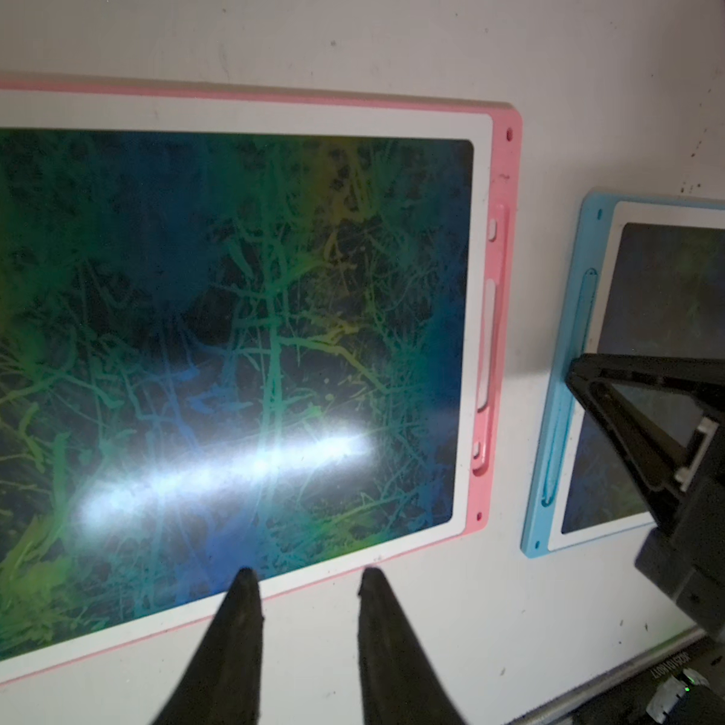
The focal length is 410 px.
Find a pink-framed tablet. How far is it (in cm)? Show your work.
Position in the image: (118, 353)
Opposite edges: (117, 646), (127, 84)
Apparent size = √((127 - 117)² + (646 - 84)²) = 562 px
Actual size ≈ 19.4 cm
Distance from the camera = focal length × actual size / apparent size = 410 × 19.4 / 562 = 14.2 cm
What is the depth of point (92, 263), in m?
0.131
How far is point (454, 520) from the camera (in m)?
0.213
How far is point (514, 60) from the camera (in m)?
0.164
